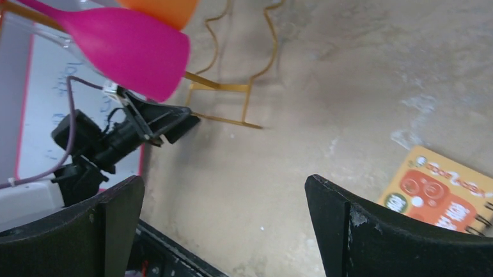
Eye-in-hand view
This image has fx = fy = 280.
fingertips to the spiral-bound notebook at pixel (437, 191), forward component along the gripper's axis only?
0.048 meters
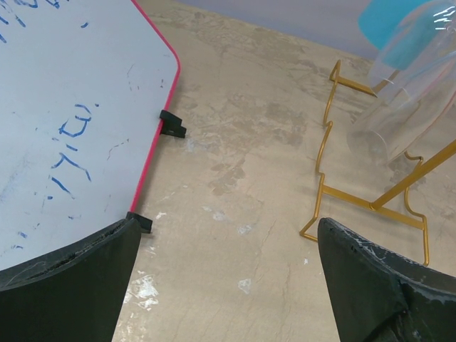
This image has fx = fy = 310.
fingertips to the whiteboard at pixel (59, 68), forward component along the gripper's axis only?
0.193 meters
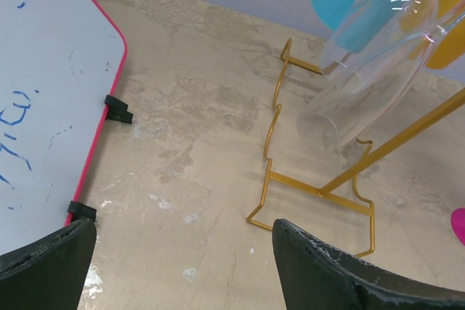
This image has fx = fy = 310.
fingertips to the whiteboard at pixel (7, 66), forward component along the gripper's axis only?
0.194 meters
